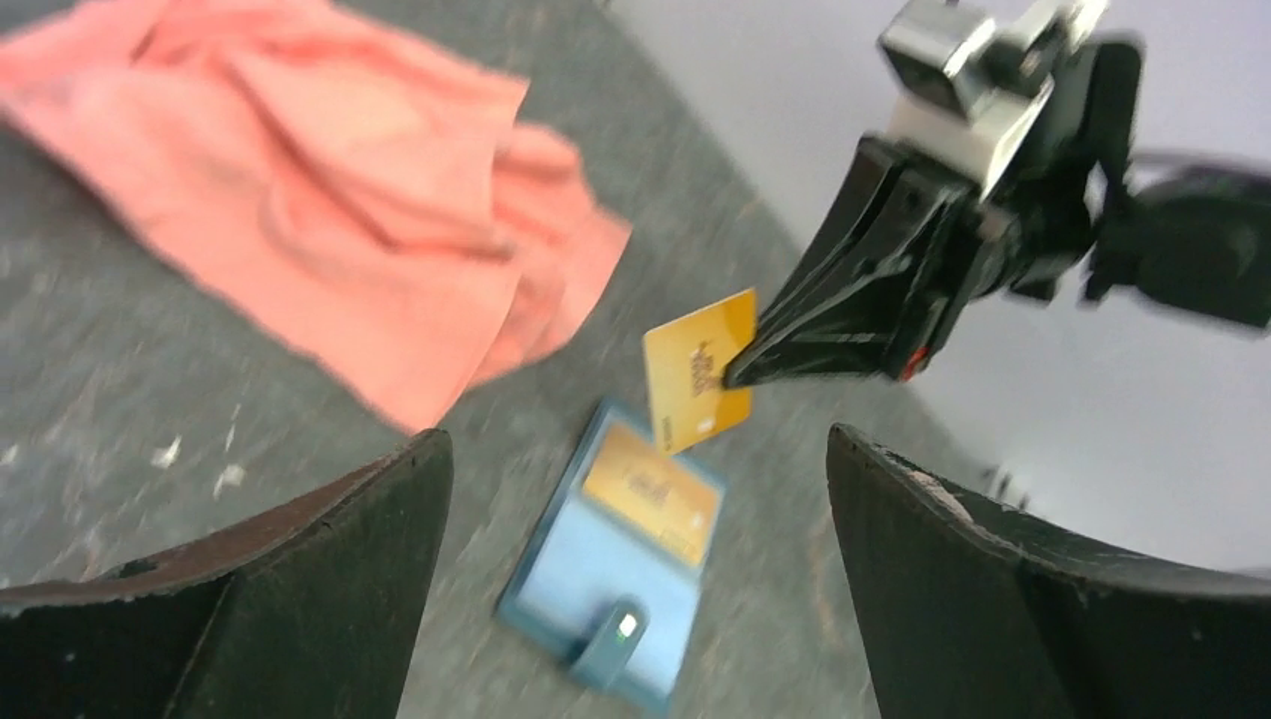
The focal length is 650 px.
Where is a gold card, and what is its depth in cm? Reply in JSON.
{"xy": [637, 483], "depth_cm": 38.8}
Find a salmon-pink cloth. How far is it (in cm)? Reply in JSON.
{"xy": [311, 156], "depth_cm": 32.6}
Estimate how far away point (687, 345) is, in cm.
28.0
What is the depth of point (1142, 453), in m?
0.620
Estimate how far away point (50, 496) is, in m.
0.235
